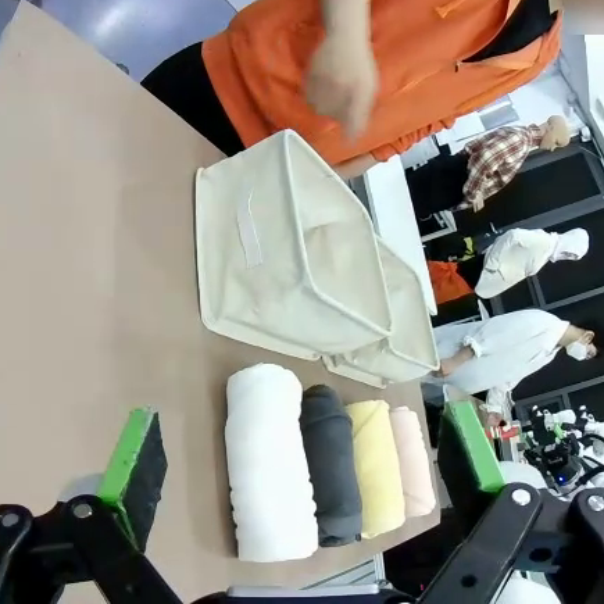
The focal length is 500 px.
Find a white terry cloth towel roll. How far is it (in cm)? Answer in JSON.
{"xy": [272, 493], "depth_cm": 46.7}
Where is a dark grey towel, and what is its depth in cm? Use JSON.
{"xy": [325, 422], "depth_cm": 61.8}
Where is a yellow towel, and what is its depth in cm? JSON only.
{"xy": [376, 465], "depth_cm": 73.2}
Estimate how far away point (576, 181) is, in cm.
441.1
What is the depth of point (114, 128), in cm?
51.4
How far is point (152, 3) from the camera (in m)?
2.309
